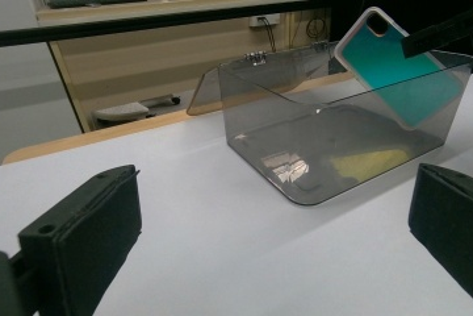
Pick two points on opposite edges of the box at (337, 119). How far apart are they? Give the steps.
True size: about 25.5 cm
Edges: (226, 137), (458, 101)
Size in pixels = sqrt((458 - 226)^2 + (137 - 101)^2) = 235 px
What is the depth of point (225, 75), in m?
0.30
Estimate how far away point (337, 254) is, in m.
0.21
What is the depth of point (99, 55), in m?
1.22
